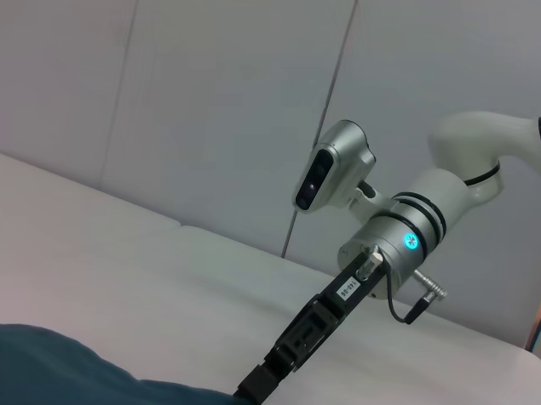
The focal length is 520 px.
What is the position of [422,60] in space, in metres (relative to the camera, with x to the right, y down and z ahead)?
(0.230, -0.216, 0.799)

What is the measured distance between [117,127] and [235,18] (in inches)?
11.70

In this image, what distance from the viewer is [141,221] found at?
865mm

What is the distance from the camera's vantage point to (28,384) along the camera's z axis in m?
0.372

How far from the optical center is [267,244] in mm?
897

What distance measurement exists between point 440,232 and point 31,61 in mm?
864

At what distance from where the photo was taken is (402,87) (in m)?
0.811

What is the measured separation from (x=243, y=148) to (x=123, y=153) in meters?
0.238

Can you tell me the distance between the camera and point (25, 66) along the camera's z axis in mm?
1012

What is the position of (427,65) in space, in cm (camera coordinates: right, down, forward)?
(23.8, -20.9, 79.8)

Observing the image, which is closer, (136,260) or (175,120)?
(136,260)

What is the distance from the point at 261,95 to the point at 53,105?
0.421 meters

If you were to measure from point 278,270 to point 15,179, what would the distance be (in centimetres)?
47.9

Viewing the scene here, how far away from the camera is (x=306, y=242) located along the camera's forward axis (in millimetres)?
878

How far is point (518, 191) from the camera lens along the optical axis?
78.3 centimetres

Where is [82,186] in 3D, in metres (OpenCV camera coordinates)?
(-0.353, -0.030, 0.976)

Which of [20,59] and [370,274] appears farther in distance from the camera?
[20,59]

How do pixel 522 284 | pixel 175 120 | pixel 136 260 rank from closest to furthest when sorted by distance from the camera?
1. pixel 136 260
2. pixel 522 284
3. pixel 175 120

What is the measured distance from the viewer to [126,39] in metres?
0.943

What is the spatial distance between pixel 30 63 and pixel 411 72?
2.339 ft

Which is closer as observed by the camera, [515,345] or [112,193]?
[515,345]

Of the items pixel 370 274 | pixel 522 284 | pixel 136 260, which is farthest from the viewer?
pixel 522 284

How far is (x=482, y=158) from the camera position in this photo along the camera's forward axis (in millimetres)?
517
